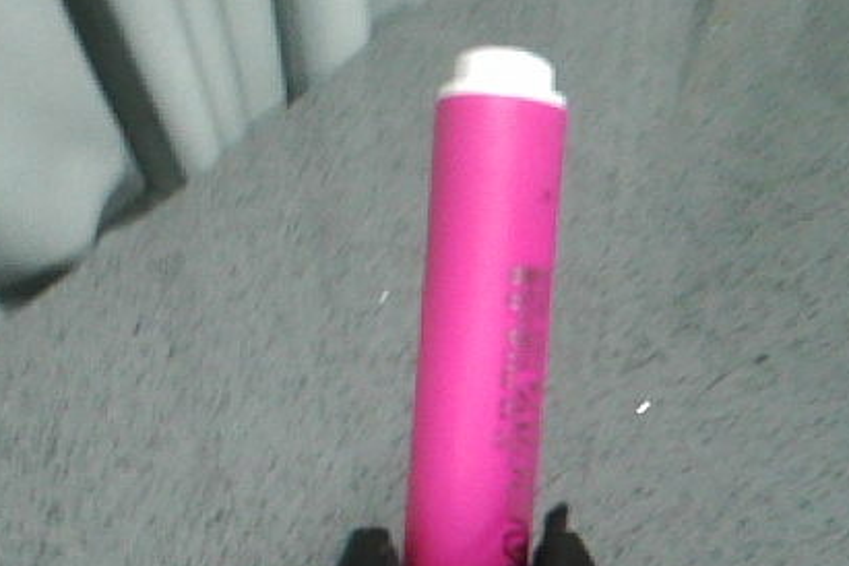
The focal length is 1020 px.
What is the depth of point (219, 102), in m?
0.472
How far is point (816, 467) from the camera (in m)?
0.330
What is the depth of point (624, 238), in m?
0.418
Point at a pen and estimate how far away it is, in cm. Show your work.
Pixel: (486, 422)
Opposite edges: (411, 446), (541, 456)
Size in the image = sqrt((541 - 411)^2 + (456 - 446)^2) = 130 px
Real size: about 1.4 cm
Depth = focal length * real size / size in the image = 1020 * 1.4 / 130 = 11.0 cm
